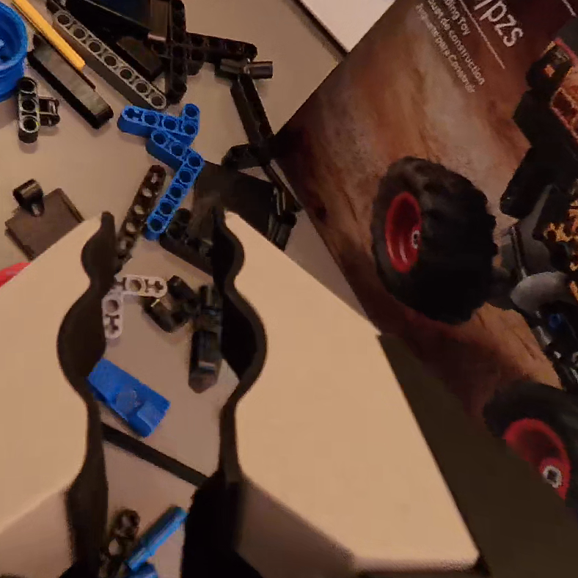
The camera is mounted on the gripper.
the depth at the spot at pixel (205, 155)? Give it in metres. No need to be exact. About 0.24 metres
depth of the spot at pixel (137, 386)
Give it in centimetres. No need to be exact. About 19 centimetres
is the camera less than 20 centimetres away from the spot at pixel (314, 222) No
